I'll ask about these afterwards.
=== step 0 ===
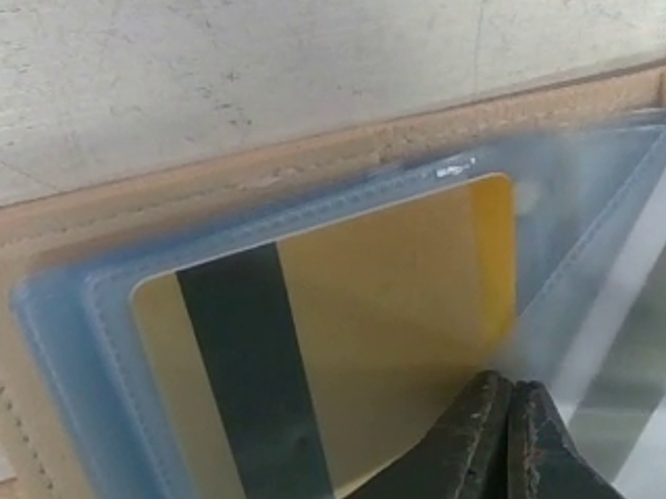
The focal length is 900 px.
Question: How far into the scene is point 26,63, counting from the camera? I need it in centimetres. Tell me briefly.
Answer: Point 26,63 lies at roughly 11.4 cm from the camera.

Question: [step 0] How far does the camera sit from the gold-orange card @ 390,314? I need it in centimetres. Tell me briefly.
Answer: Along the camera's viewing axis, the gold-orange card @ 390,314 is 13.6 cm out.

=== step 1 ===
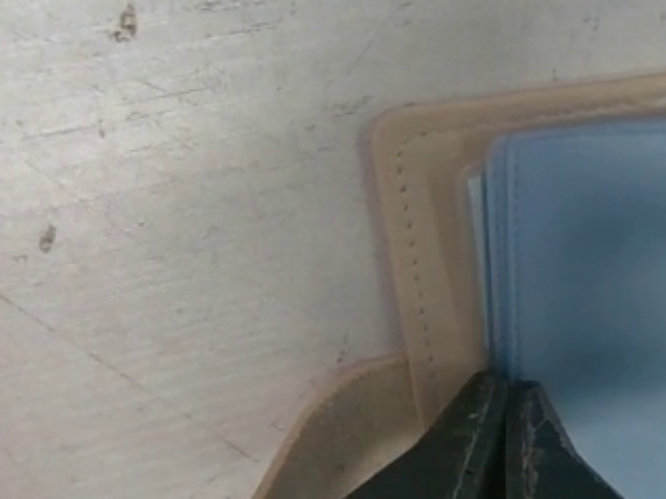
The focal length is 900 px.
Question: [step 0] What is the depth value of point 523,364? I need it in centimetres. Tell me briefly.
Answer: The estimated depth of point 523,364 from the camera is 14.6 cm.

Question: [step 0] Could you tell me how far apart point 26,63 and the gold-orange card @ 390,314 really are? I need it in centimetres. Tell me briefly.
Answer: Measured point to point, point 26,63 and the gold-orange card @ 390,314 are 5.7 cm apart.

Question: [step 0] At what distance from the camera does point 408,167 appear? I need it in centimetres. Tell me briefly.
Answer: From where the picture was taken, point 408,167 is about 13.0 cm away.

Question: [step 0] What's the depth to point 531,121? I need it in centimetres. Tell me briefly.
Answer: Looking through the camera, point 531,121 is about 13.0 cm away.

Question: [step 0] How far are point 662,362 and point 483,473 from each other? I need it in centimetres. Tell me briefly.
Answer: Measured point to point, point 662,362 and point 483,473 are 5.9 cm apart.

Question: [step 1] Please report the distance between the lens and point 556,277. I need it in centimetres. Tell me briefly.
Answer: Seen from the camera, point 556,277 lies at a depth of 13.7 cm.

